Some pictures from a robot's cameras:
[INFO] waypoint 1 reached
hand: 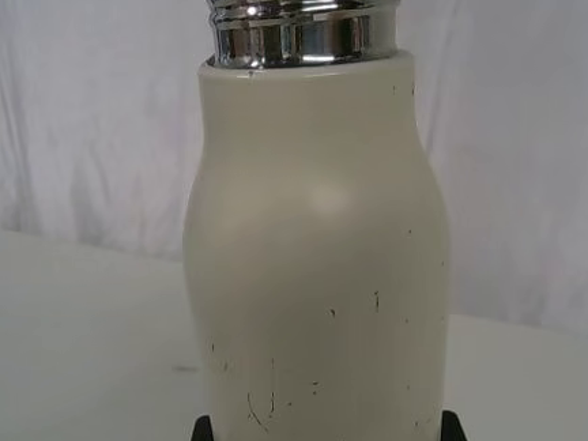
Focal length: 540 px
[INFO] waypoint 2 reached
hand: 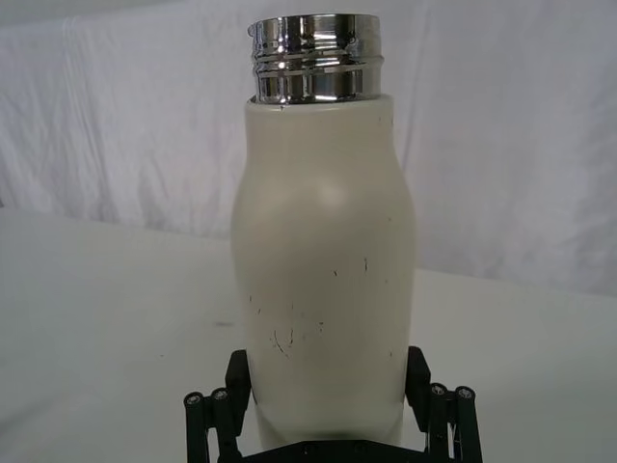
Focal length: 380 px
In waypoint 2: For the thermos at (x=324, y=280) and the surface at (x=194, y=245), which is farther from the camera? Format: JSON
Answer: {"answer": "surface at (x=194, y=245)"}
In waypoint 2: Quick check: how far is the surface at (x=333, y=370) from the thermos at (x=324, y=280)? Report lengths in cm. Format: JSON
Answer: {"answer_cm": 3.7}
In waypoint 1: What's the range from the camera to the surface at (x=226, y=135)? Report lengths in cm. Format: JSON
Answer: {"answer_cm": 11.7}
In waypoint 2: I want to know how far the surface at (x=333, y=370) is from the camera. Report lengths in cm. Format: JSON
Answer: {"answer_cm": 13.3}
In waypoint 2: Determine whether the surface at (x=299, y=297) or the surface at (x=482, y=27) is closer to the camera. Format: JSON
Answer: {"answer": "surface at (x=299, y=297)"}
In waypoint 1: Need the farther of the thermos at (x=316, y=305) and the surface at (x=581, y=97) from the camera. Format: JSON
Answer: {"answer": "surface at (x=581, y=97)"}
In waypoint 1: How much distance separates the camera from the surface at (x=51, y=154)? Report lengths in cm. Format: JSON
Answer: {"answer_cm": 68.5}
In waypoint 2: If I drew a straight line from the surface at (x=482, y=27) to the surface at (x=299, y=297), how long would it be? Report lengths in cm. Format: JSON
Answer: {"answer_cm": 38.4}
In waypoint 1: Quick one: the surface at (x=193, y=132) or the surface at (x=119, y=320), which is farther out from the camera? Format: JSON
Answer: {"answer": "surface at (x=193, y=132)"}
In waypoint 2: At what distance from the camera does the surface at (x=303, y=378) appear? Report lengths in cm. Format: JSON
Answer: {"answer_cm": 13.6}
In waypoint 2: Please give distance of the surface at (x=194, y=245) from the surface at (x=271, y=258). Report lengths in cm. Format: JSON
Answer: {"answer_cm": 46.9}
